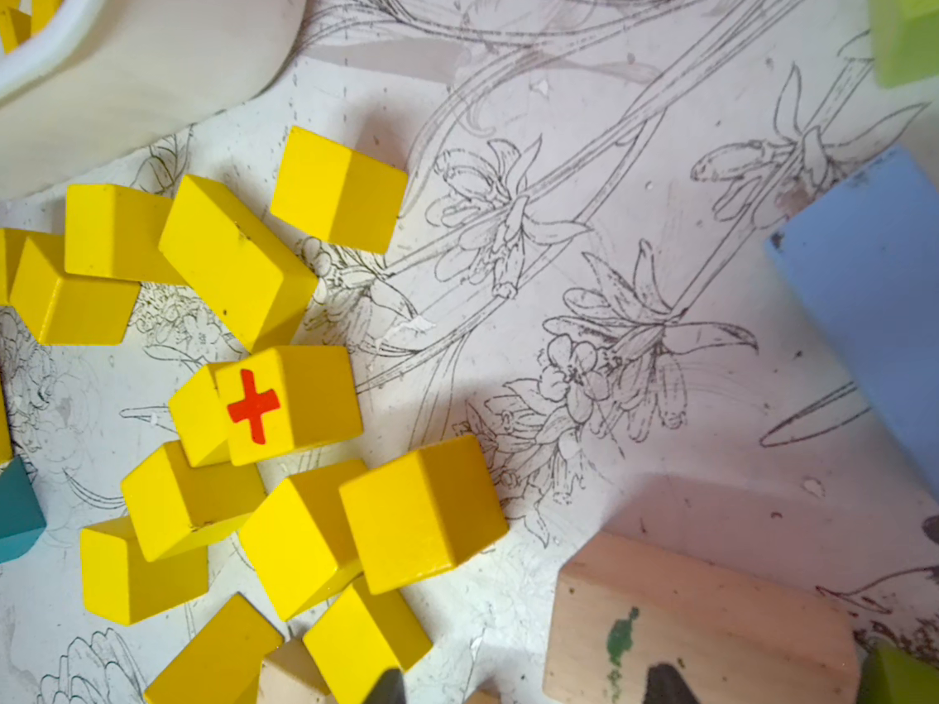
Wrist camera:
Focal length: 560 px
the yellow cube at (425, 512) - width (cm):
4
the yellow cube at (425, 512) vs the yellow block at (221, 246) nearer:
yellow cube
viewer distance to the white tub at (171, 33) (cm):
16
